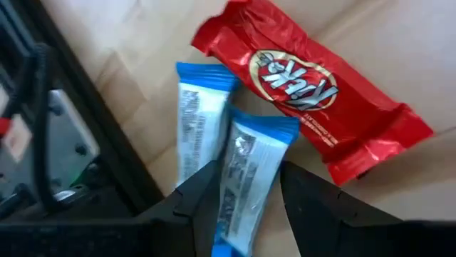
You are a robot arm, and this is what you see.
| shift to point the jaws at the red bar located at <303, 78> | 17 mm to the right / 44 mm up |
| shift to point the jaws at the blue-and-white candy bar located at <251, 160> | 1 mm to the left / 9 mm up |
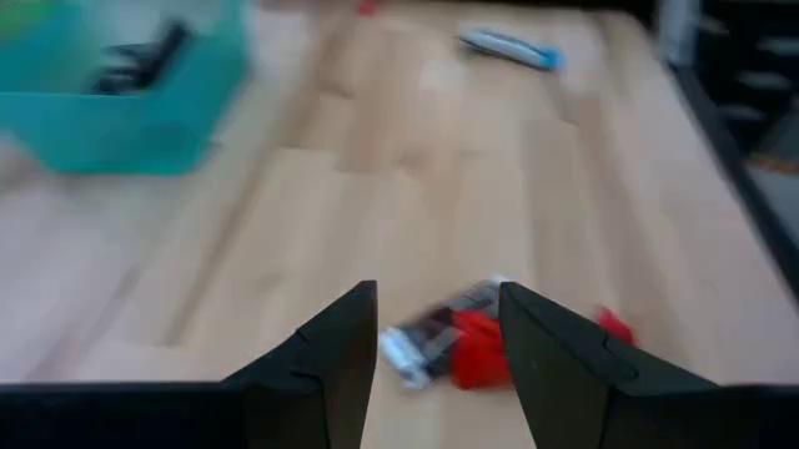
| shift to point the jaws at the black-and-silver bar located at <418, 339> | 3 mm to the left / 61 mm down |
